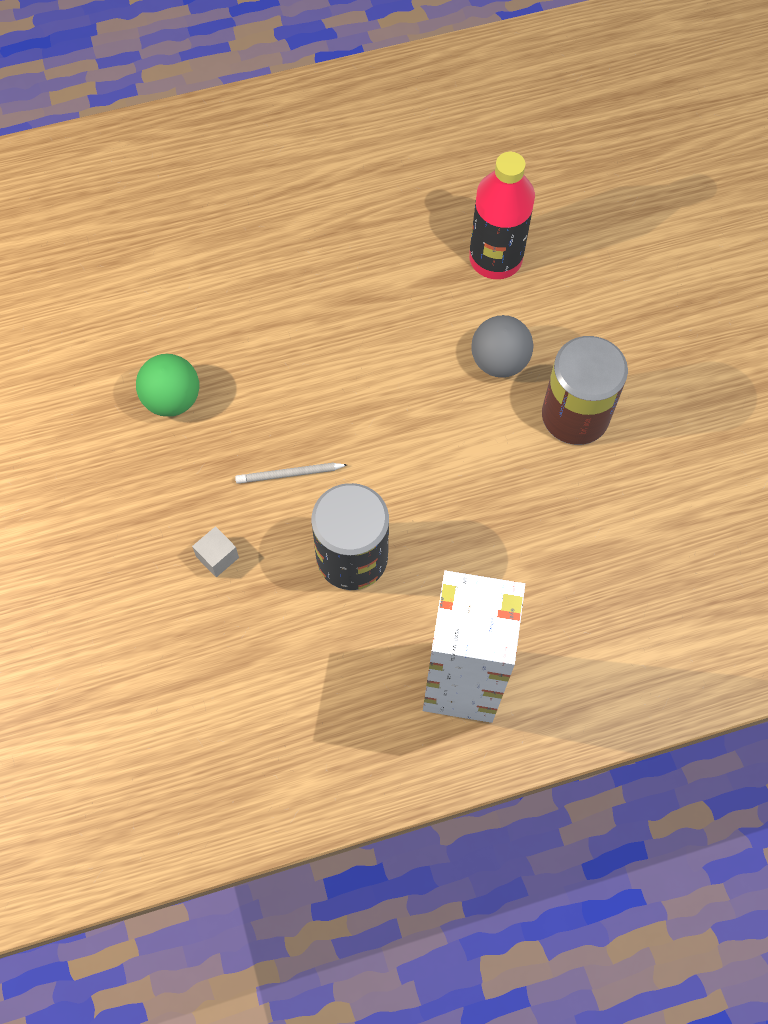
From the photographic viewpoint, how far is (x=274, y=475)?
4.287 ft

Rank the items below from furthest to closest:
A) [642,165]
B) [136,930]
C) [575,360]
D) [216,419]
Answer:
[136,930], [642,165], [216,419], [575,360]

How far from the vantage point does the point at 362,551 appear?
116.8cm

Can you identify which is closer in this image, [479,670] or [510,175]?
[479,670]

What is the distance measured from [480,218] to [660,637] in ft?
1.58

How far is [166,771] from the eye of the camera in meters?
1.19

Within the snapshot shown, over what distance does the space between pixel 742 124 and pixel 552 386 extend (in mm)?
487

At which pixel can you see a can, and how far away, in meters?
(584, 389), 1.233 meters

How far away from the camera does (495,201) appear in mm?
1297

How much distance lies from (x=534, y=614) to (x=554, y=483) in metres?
0.15

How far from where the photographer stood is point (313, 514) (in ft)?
3.88

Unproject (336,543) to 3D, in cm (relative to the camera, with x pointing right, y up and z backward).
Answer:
(-4.5, -3.0, -116.8)

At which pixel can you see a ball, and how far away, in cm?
[502, 346], 130.6 cm

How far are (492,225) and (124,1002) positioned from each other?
1.21 meters

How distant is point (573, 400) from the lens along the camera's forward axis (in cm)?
124.3

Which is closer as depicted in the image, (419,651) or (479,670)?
(479,670)

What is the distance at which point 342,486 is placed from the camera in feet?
3.91

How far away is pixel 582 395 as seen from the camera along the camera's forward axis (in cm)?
123.2

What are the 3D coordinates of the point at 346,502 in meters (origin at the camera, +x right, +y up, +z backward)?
(-0.036, 0.009, -1.184)
